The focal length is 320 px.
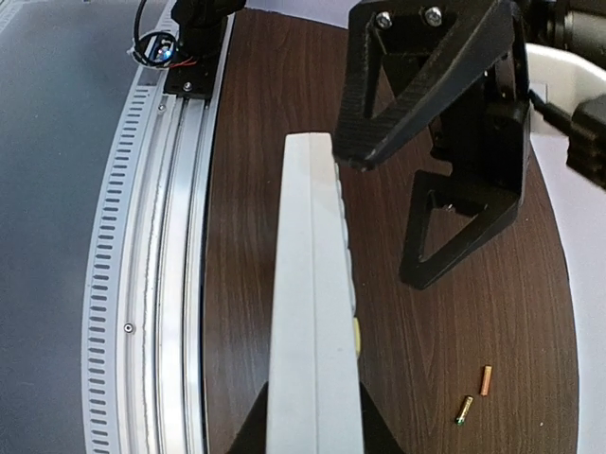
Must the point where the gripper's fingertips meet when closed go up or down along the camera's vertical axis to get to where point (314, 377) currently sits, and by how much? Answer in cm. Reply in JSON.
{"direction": "up", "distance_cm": 2.3}

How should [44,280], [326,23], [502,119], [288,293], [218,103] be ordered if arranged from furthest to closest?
[326,23], [218,103], [44,280], [502,119], [288,293]

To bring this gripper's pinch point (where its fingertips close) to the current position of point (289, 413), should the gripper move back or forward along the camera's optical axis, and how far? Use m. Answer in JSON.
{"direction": "back", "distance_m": 0.037}

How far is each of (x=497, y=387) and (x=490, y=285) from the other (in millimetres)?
163

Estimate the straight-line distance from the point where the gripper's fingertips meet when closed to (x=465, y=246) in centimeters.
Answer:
10.2

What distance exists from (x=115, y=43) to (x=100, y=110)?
0.462 feet

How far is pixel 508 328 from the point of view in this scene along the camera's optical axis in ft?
1.401

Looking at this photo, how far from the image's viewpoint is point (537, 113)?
0.127 metres

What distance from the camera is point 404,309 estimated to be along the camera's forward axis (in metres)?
0.383

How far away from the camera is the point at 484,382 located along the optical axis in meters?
0.375

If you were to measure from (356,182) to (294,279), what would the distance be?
0.361m

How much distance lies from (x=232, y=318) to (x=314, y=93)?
0.342 meters

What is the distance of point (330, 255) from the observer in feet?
0.274

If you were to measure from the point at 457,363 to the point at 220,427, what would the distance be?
31.4 cm

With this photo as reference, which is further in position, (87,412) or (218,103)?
(218,103)

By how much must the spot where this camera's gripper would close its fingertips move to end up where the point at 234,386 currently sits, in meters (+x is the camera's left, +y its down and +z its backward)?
(0.077, 0.111, -0.204)

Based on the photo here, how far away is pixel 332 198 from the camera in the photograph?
0.099 metres

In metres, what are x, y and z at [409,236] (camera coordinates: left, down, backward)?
(-0.054, 0.006, -0.165)

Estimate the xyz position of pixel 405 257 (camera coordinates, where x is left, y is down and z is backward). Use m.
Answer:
(-0.050, 0.017, -0.159)

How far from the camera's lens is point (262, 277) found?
1.132 feet

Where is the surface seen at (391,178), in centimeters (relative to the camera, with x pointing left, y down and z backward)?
(-12.1, -6.7, -44.8)

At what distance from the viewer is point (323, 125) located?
443 mm

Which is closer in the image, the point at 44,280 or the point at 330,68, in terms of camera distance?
the point at 44,280

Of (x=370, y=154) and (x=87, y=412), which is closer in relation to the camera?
(x=370, y=154)

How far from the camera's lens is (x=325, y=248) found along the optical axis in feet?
0.279

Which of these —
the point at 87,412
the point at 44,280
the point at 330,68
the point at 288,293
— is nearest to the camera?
the point at 288,293

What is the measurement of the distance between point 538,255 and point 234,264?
0.551 meters
